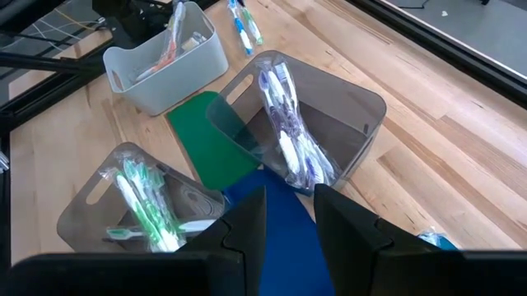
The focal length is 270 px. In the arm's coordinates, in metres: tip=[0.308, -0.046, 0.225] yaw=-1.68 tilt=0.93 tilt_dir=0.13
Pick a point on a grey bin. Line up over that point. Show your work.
Grey bin: pixel (342, 110)
Going straight down, the gripper lands at: (340, 264)
Offset right in the image ≈ 0.030 m
Offset up in the image ≈ 0.192 m
Image right, in the arm's axes = (cos(yaw), sin(yaw)) = (cos(-1.68), sin(-1.68)) = (-0.109, -0.994)
Image up, in the arm's axes = (-sin(yaw), cos(yaw)) = (0.994, -0.109)
Move = offset right · image right + offset up · image up = 0.030 · (-0.109, -0.994) + 0.192 · (0.994, -0.109) = (0.188, -0.051) m
Target = tip + move = (0.308, -0.046) + (0.188, -0.051) = (0.496, -0.097) m
Distance to move = √(0.188² + (-0.051)²) = 0.195 m
Lined up to begin with (within 0.02 m)? 0.195 ≥ 0.02, so no
